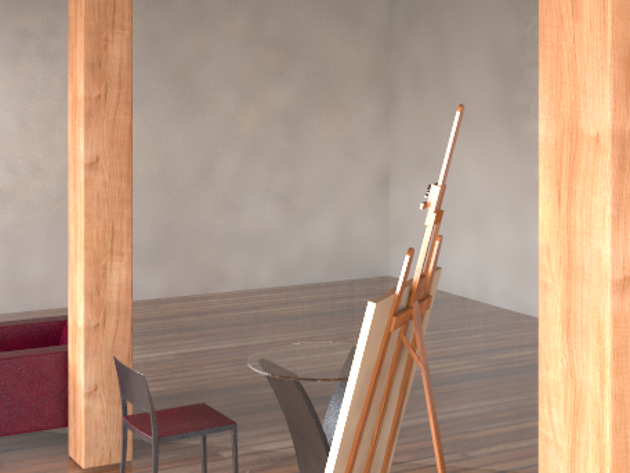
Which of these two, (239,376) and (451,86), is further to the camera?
(451,86)

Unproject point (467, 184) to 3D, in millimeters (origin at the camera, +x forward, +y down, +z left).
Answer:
(12044, -509, -1503)

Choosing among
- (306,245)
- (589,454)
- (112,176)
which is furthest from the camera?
(306,245)

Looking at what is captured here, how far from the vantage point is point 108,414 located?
7206 mm

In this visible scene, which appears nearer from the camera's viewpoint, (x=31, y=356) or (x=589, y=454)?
(x=589, y=454)

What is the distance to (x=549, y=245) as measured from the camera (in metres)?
3.29

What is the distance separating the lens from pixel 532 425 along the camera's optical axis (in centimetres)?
793

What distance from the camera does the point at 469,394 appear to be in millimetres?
8656

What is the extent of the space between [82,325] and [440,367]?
10.8 ft

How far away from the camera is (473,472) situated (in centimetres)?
705

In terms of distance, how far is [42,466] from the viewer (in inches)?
285

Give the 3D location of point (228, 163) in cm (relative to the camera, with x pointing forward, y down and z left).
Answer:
(1246, -74, 87)

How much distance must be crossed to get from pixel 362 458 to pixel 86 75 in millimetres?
3545

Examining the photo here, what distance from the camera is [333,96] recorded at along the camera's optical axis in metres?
12.9

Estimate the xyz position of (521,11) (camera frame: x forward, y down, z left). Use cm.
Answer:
(1106, -206, -190)

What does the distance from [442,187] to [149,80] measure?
8.38 metres

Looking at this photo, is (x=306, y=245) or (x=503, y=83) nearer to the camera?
(x=503, y=83)

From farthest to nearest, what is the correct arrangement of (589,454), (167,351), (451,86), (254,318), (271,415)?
1. (451,86)
2. (254,318)
3. (167,351)
4. (271,415)
5. (589,454)

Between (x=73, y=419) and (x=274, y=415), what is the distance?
1.44m

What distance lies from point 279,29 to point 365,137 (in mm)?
1537

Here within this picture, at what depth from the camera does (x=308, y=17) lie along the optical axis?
12.7 metres

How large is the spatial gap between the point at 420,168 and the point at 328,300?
70.0 inches

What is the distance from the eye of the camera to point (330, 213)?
13075 millimetres
